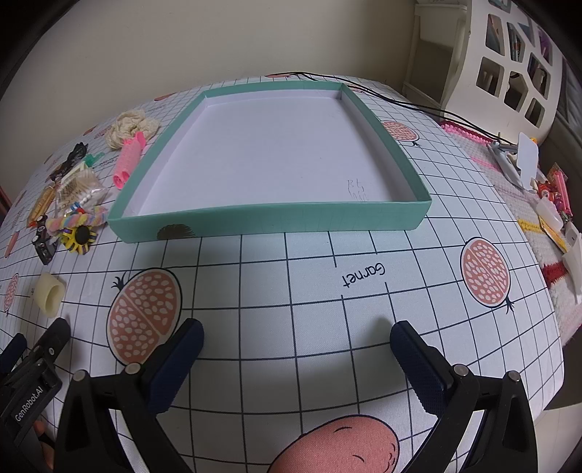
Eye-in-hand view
Question: Where in the image do you see any box, and how far from the camera (in centimetres)?
Answer: (272, 151), 20 cm

